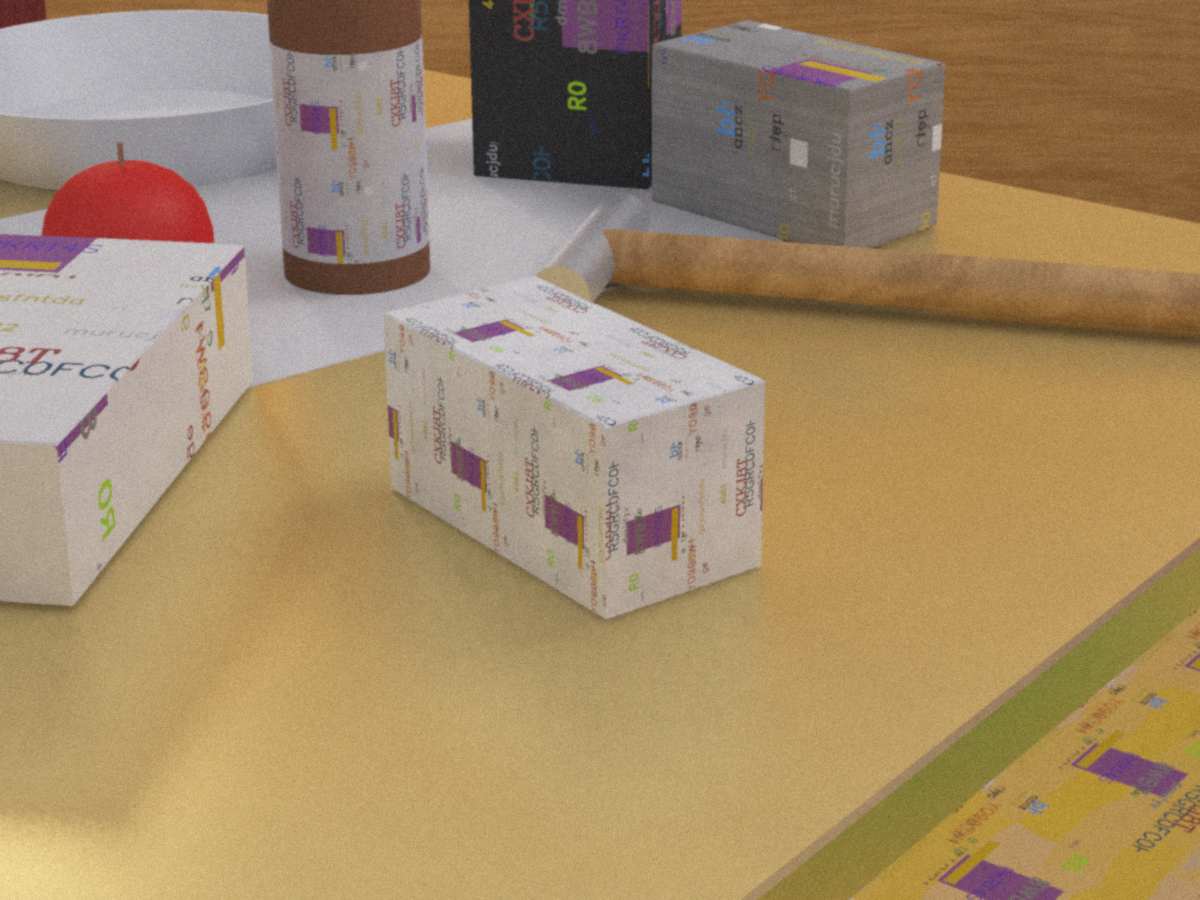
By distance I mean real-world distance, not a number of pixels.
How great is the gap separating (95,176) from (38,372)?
8.35 inches

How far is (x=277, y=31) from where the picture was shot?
104.8 centimetres

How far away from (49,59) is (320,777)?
78.9 centimetres

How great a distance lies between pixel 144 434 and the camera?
0.857 metres

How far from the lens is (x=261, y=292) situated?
108.6cm

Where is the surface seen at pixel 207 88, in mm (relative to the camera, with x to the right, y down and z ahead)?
(-229, -211, 1398)

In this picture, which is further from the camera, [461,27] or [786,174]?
[461,27]

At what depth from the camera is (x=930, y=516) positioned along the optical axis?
861 millimetres

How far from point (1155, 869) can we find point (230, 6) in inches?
83.30

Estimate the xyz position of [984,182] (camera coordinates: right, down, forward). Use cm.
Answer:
(19.9, -13.8, 123.6)

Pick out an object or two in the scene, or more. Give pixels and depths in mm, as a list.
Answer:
- hammer [863, 275]: 1048 mm

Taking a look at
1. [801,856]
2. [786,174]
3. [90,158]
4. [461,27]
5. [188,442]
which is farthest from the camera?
[461,27]

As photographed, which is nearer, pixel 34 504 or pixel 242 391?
pixel 34 504

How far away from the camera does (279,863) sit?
0.657 m

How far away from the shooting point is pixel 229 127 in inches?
47.82

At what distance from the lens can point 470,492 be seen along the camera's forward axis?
33.05 inches

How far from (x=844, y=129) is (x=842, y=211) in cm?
3.9

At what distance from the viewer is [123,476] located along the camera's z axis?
83.8cm
